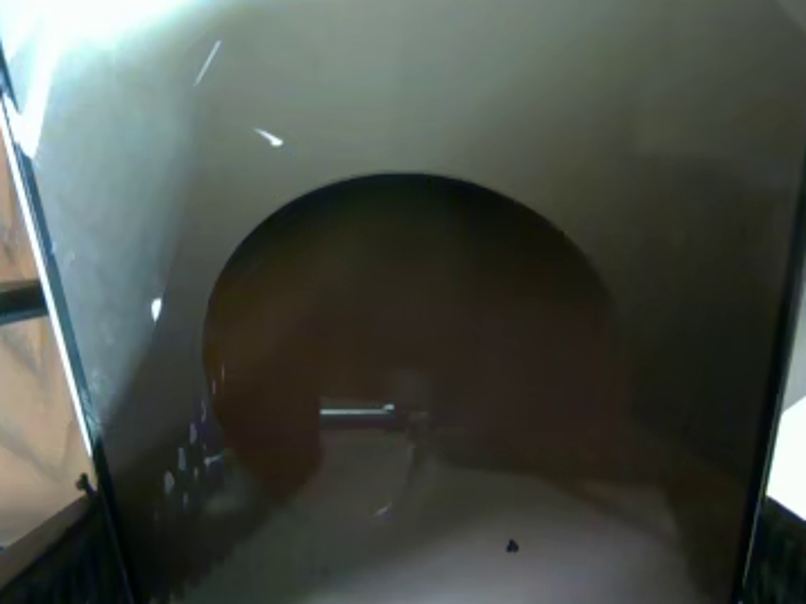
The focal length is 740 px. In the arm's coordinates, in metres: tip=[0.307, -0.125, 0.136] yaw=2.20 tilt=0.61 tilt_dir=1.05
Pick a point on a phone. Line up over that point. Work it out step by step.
Phone: pixel (413, 105)
Going straight down, the gripper lands at: (439, 537)
Error right in the picture ~ 0.005 m, ignoring height (the point only appears left of the landing spot because of the viewpoint)
Error up in the picture ~ 0.044 m
Picture right, in the arm's axes = (cos(yaw), sin(yaw)) = (cos(2.20), sin(2.20)) = (-0.589, 0.808)
Picture up, in the arm's axes = (-sin(yaw), cos(yaw)) = (-0.808, -0.589)
Move = error right * picture right + error up * picture up = 0.005 * (-0.589, 0.808) + 0.044 * (-0.808, -0.589) = (-0.038, -0.022) m
Target = tip + move = (0.307, -0.125) + (-0.038, -0.022) = (0.269, -0.147) m
Length of the move = sqrt((-0.038)**2 + (-0.022)**2) = 0.044 m
Lined up already (within 0.02 m)? 0.044 >= 0.02, so no
